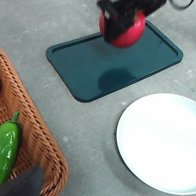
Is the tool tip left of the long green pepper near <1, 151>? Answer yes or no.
no
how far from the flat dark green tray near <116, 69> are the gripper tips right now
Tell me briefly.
Estimated at 37.5 centimeters.
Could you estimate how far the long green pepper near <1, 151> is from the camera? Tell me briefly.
That's 31.0 centimeters.
